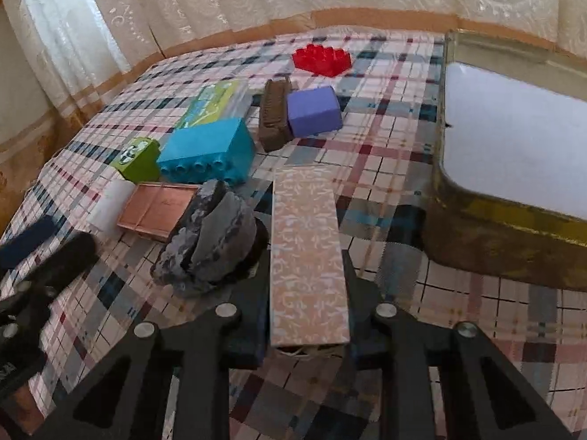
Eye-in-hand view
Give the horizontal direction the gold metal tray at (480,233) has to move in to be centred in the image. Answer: left
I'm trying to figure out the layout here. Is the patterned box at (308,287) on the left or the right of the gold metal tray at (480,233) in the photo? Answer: left
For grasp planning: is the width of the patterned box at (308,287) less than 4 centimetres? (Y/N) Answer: Y
